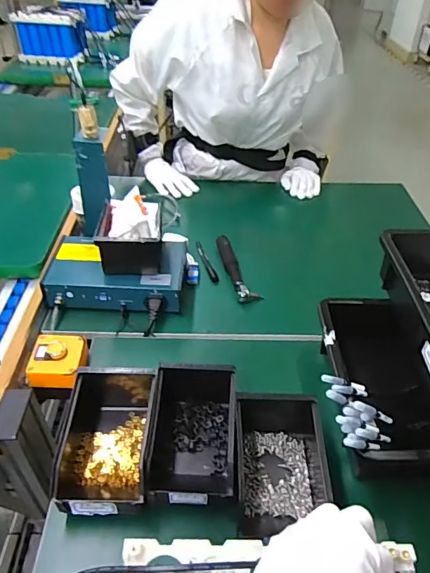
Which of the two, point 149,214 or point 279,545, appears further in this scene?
point 149,214

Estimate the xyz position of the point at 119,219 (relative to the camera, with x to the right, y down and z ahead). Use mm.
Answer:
(-167, -114, 810)

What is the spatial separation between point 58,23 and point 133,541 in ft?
6.160

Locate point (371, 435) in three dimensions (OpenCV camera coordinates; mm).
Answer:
(179, 171, 496)

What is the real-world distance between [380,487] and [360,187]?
826 mm

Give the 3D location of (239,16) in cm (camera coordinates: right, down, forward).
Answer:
(4.9, -52.6, 95.8)

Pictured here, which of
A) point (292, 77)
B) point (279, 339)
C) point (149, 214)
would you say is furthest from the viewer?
point (292, 77)

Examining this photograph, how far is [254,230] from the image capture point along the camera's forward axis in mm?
1027

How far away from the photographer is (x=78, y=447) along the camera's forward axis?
55.7 centimetres

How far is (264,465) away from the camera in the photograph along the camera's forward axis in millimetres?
557

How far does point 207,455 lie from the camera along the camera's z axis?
0.569 metres

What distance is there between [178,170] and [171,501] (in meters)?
0.885

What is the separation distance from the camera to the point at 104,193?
2.897ft

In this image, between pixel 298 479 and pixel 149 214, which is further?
pixel 149 214

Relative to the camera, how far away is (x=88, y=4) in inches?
80.26

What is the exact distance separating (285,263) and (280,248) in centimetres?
5.8

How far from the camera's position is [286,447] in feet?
1.889

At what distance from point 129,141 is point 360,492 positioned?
3.127 ft

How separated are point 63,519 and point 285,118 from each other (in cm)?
93.3

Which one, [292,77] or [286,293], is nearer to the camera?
[286,293]

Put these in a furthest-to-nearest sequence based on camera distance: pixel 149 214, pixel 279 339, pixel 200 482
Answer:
pixel 149 214
pixel 279 339
pixel 200 482

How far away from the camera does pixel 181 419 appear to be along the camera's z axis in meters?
0.598

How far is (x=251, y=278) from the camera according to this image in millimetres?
886
